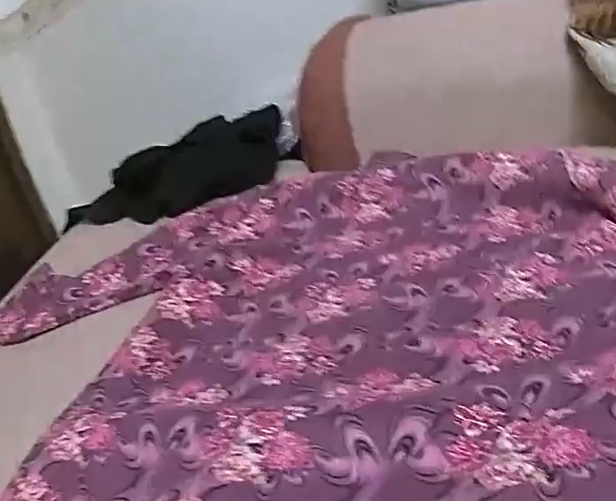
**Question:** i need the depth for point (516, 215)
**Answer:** 47.0 cm

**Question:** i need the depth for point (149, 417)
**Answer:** 34.8 cm

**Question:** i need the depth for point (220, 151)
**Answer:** 78.8 cm

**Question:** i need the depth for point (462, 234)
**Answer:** 47.3 cm

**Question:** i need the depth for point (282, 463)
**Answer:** 28.1 cm

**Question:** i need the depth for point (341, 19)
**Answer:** 97.2 cm

